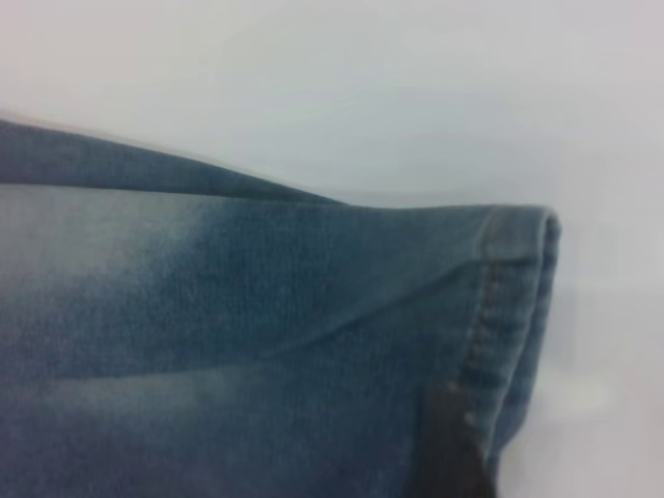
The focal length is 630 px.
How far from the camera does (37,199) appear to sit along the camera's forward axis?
28.7 centimetres

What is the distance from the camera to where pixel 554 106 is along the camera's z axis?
263 millimetres

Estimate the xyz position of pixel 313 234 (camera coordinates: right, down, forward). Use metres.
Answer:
(-0.005, -0.008, 0.265)

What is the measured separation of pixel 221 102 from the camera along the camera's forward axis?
281mm

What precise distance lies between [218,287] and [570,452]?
0.494ft

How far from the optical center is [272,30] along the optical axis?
0.289 meters

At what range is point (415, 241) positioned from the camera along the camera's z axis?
259mm

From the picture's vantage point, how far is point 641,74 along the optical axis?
0.860ft

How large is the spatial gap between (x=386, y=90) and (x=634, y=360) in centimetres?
14.6

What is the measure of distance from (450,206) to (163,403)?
14.2 cm

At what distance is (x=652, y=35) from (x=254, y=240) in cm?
18.8

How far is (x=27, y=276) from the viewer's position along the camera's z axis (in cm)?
27.4

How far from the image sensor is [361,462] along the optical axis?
23.8 centimetres

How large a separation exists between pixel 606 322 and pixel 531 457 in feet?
0.191

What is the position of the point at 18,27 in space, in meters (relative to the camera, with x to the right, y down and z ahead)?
(-0.150, -0.111, 0.310)

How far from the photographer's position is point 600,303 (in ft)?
0.800

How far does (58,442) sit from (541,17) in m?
0.270

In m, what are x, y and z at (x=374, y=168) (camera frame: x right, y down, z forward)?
(0.020, -0.036, 0.262)
